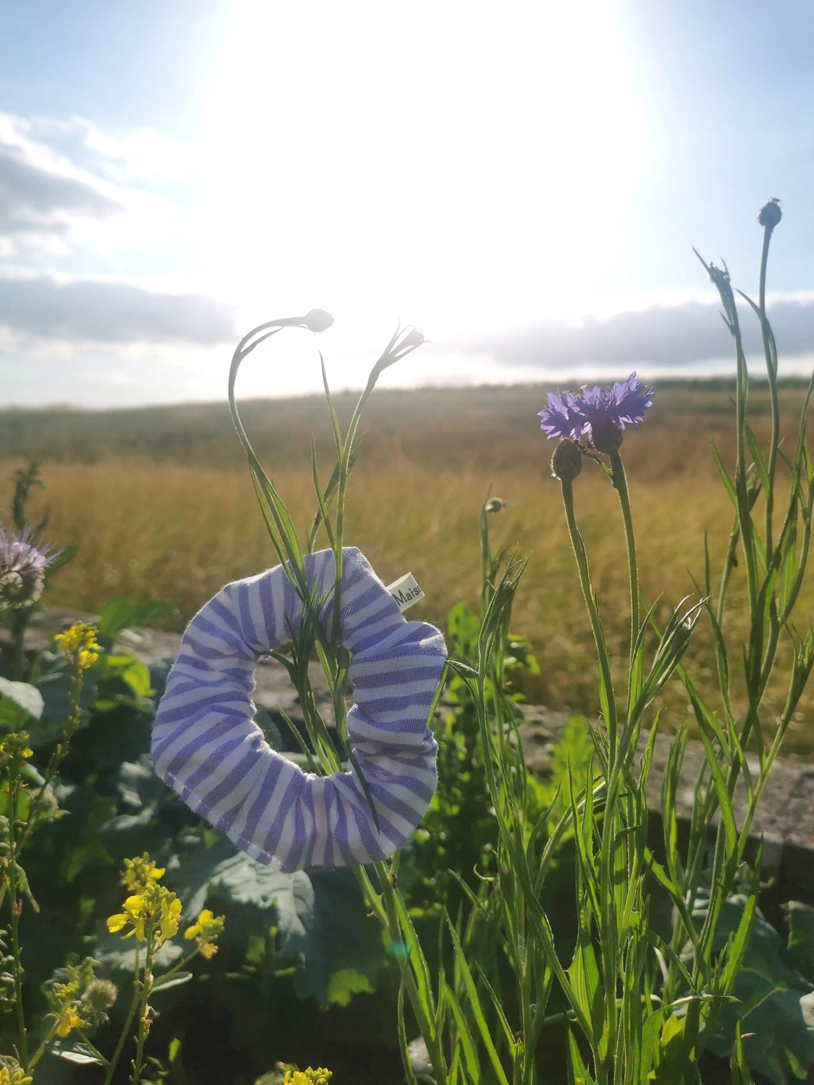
how wide is the purple and white striped scrunchie, more than 0.06 metres? Reply YES or NO.
YES
From the camera, how far is the purple and white striped scrunchie? Use a full sentence.
The purple and white striped scrunchie lies at roughly 0.353 metres from the camera.
From the image, estimate how long the purple cornflower located at (596,409) really is. Use a full sentence.
At its longest, the purple cornflower located at (596,409) measures roughly 0.041 metres.
What width must the gripper clear to close on the yellow flower cluster located at (159,910)? Use a full sentence.
From the image, the width of the yellow flower cluster located at (159,910) is estimated at 0.045 metres.
